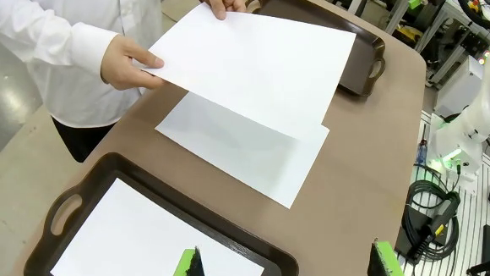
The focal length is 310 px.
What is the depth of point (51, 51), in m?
0.372
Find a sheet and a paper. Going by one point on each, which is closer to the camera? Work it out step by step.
Sheet: pixel (273, 69), depth ≈ 42.3 cm
Paper: pixel (273, 161), depth ≈ 58.9 cm
Comparison: 42.3 < 58.9
Closer to the camera: sheet
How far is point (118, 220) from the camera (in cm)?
46.0
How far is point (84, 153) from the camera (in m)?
0.754
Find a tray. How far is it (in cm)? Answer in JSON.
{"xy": [365, 67], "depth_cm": 78.8}
